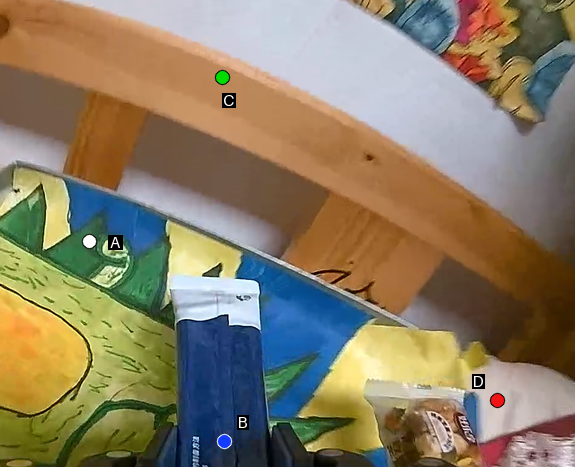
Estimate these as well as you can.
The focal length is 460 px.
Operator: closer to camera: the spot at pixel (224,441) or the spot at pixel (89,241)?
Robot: The spot at pixel (224,441).
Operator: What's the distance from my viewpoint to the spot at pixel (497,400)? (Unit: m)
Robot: 0.306 metres.
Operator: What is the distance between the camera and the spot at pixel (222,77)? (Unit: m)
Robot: 0.293 metres.
